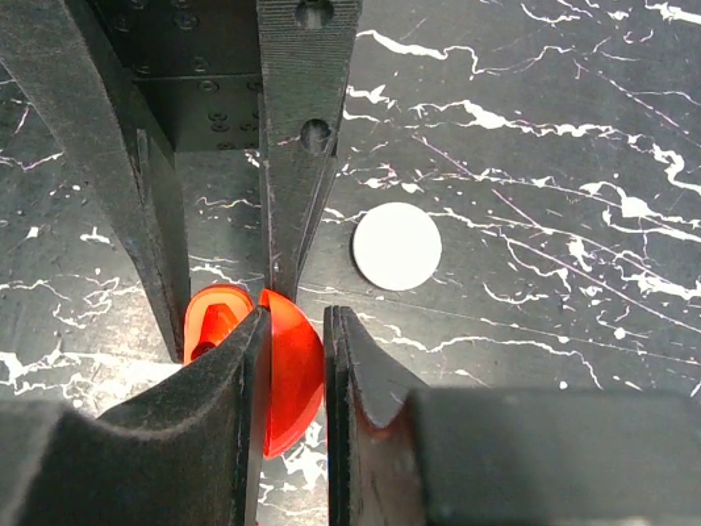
Query: Camera distance of the white round disc at x=395, y=246?
Result: 29.2 centimeters
Query: Let me know the depth of the spot at x=353, y=259.
Result: 30.2 centimeters
Query: Compare the depth of the spot at x=220, y=289 and the spot at x=80, y=67. Which is farther?
Result: the spot at x=220, y=289
Query: what is distance of the domed lid at x=288, y=364 to the camera
Result: 13.8 centimeters
Query: How much distance separates the camera from the spot at x=691, y=293?
Result: 32.6 centimeters
Query: In this picture, how far from the camera is the spot at x=668, y=203?
Result: 33.4 centimeters
Query: Please report the distance between the lens and the spot at x=91, y=360.
Result: 27.5 centimeters
Query: The spot at x=443, y=297 — depth?
Result: 30.6 centimeters
